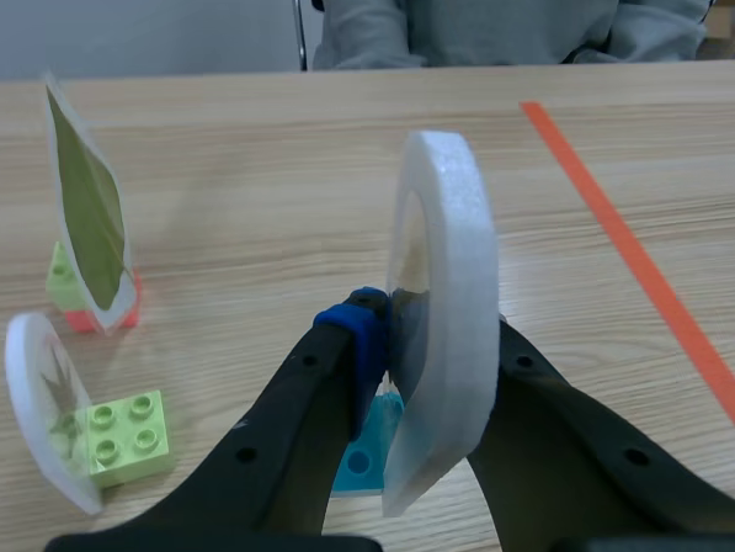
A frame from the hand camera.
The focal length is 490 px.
Question: Assess if the spot at (431, 160) is at a larger distance from the camera than the spot at (15, 434). Write 1 for yes and 0 for no.
Answer: 0

Question: Assess if the spot at (298, 17) is at a larger distance from the camera than the spot at (131, 159). Write 1 for yes and 0 for no.
Answer: 1

Question: Assess if the spot at (701, 75) is at a larger distance from the camera than the spot at (126, 102). Write 1 for yes and 0 for no.
Answer: 1

Question: distance camera the spot at (92, 229)
Report lengths in meters. Roughly is fine. Digits only.
Answer: 0.21

